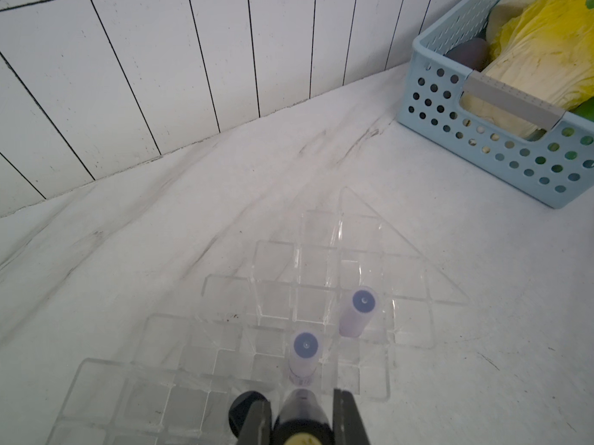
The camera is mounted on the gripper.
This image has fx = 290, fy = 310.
In the tool frame, the up-or-down offset from the tool line to the light-blue basket near (582,151) is 0.05 m up.
Relative to the end effector, the light-blue basket near (582,151) falls on the right.
The remaining forward travel before the fingers are even with the light-blue basket near (582,151) is 0.18 m.
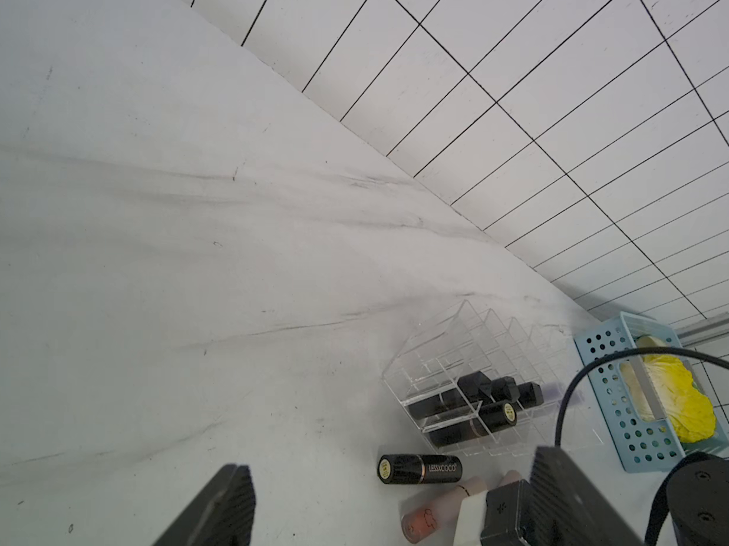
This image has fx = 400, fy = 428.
Relative to the end effector, the organizer near (497,341) falls on the right.
The remaining forward travel before the fingers are even with the organizer near (497,341) is 0.33 m.
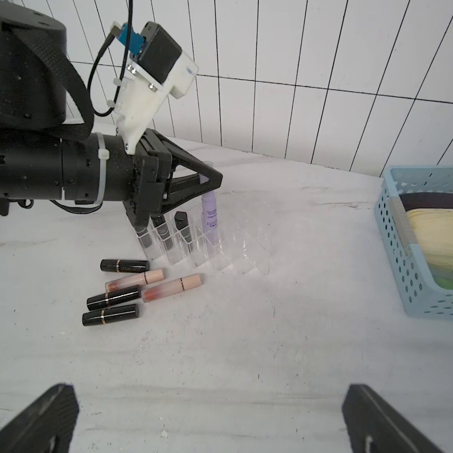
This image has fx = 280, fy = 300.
Relative to the end effector, the organizer near (236,246) falls on the right.
The remaining forward travel before the fingers are even with the organizer near (236,246) is 0.36 m.
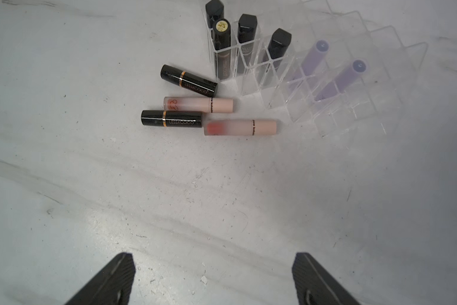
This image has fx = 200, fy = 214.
Relative to the end effector, the organizer near (342,77) falls on the right.
The remaining forward travel before the fingers are even with the organizer near (342,77) is 0.16 m.
